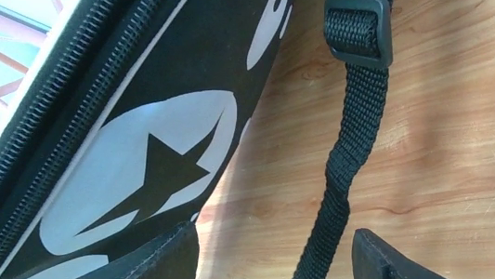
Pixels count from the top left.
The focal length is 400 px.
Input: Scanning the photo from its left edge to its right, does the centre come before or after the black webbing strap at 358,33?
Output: Before
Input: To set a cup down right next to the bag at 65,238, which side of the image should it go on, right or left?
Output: Left
